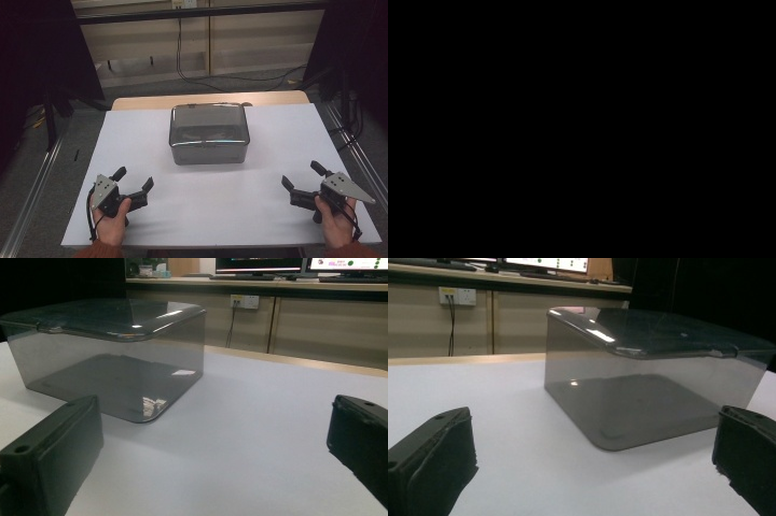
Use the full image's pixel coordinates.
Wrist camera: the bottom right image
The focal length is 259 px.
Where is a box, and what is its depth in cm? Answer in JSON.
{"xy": [648, 377], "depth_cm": 21.8}
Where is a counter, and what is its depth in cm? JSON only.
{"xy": [434, 395], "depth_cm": 30.6}
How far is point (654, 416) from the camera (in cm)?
24.8
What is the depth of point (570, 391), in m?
0.28
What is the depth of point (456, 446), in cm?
7.7
